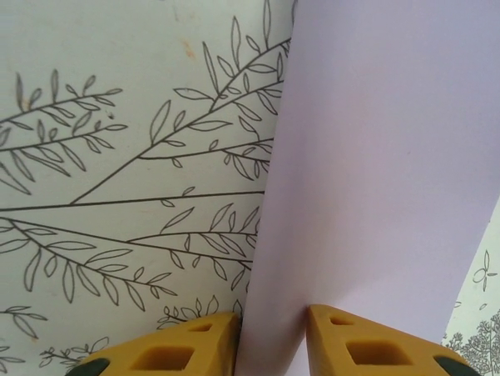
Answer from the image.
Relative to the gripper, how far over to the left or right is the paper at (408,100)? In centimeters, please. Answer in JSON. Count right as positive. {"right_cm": 3.7}
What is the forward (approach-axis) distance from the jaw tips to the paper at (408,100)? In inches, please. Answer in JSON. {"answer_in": 0.9}
